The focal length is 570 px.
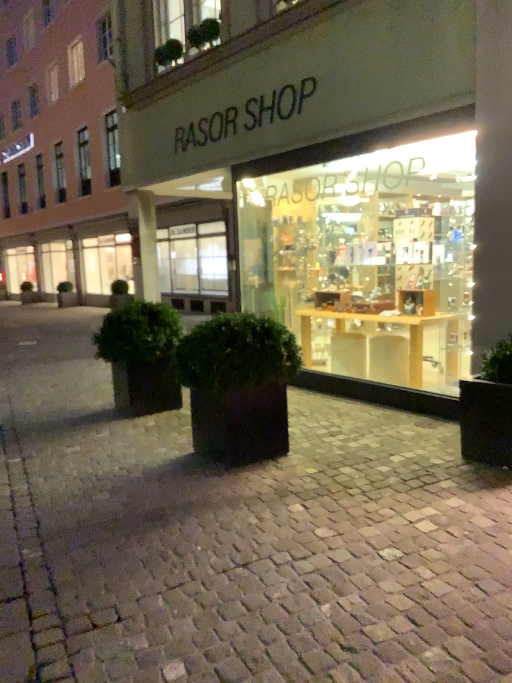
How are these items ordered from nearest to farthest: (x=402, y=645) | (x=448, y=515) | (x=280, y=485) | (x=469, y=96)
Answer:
1. (x=402, y=645)
2. (x=448, y=515)
3. (x=280, y=485)
4. (x=469, y=96)

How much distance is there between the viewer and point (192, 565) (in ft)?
8.17

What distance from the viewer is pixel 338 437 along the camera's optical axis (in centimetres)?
414

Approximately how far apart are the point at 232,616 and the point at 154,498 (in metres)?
1.23

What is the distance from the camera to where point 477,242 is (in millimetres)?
4070

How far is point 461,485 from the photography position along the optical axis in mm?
3164

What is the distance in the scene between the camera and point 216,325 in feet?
12.1

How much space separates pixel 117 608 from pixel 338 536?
104 centimetres

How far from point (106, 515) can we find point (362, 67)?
13.0ft

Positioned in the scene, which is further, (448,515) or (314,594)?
(448,515)

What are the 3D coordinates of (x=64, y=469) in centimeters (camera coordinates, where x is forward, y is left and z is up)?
(379, 126, -90)

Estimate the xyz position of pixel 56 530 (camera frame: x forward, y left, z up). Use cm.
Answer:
(291, 101, -100)

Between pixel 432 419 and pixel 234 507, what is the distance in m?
2.04

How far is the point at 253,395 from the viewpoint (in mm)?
3686

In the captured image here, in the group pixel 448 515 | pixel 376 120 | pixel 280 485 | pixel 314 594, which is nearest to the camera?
pixel 314 594

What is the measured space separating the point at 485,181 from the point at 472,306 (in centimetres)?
88

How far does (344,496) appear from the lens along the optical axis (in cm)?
312

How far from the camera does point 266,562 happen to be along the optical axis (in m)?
2.47

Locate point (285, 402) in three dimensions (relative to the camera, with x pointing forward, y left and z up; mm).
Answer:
(4977, -265, -599)

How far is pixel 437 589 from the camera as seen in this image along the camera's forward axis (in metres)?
2.21

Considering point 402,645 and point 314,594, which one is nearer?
point 402,645

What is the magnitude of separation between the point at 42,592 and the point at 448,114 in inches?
157

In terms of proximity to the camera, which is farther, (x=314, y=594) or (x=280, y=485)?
(x=280, y=485)
